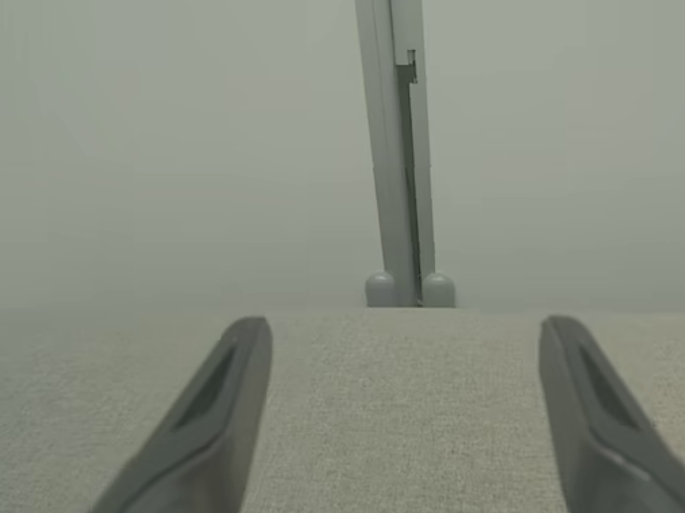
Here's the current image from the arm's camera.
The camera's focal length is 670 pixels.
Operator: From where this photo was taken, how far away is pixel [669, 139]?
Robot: Estimated at 26.4 inches.
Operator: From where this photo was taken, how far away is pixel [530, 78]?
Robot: Estimated at 26.9 inches.
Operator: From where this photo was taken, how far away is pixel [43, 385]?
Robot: Estimated at 16.8 inches.
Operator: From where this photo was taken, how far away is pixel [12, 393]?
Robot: Estimated at 16.6 inches.
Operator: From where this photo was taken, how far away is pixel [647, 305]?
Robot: Estimated at 29.7 inches.
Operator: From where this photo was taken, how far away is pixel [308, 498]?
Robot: Estimated at 11.9 inches.
